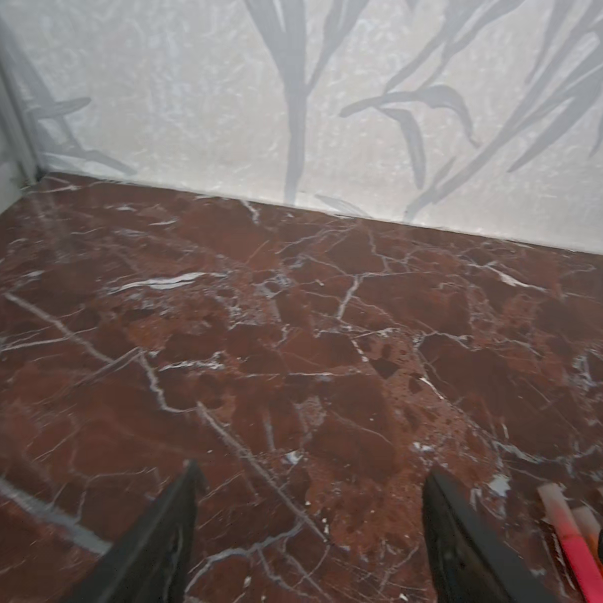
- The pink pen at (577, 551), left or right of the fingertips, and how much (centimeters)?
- right by 19.6 cm
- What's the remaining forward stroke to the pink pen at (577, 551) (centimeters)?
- ~7.9 cm
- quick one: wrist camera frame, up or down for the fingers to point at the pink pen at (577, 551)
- down
